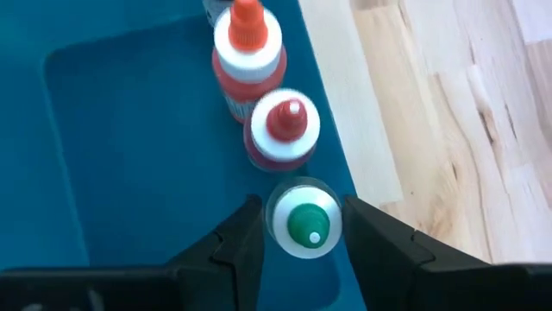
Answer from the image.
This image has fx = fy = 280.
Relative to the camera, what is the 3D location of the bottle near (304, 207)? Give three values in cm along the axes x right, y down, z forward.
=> 0.9, 1.7, 9.7
